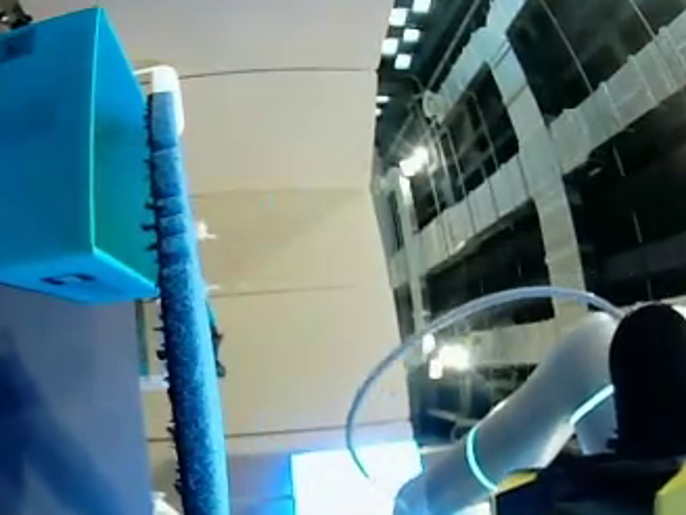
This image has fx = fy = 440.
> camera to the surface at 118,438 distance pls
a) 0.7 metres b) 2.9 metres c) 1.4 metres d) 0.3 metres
a) 0.7 metres
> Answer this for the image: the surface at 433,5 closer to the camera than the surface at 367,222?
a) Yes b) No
b) No
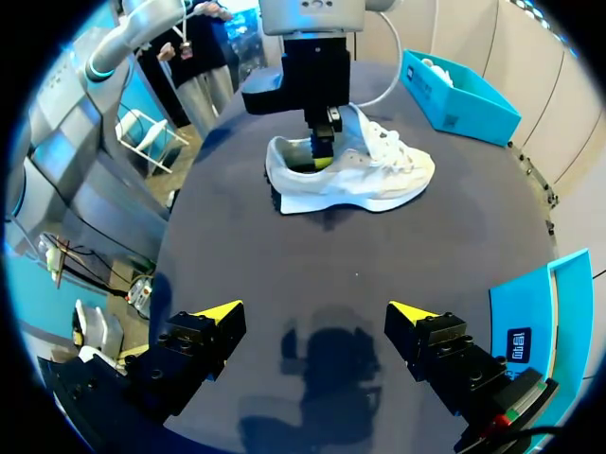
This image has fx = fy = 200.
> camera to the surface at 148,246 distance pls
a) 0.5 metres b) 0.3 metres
a) 0.5 metres
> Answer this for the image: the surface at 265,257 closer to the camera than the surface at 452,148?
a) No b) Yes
b) Yes
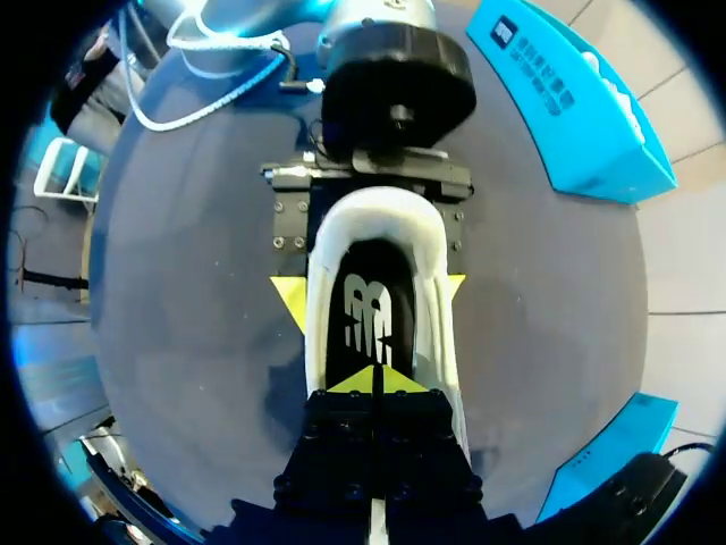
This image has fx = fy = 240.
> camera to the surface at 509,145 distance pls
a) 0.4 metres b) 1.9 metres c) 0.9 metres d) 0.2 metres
d) 0.2 metres
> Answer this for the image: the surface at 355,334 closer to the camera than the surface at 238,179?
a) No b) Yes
b) Yes
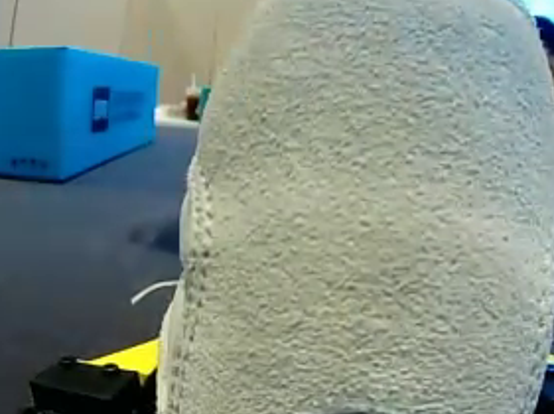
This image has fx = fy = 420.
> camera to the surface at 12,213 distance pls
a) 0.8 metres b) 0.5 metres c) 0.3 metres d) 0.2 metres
c) 0.3 metres
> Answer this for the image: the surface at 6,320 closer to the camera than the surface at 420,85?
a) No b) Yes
a) No
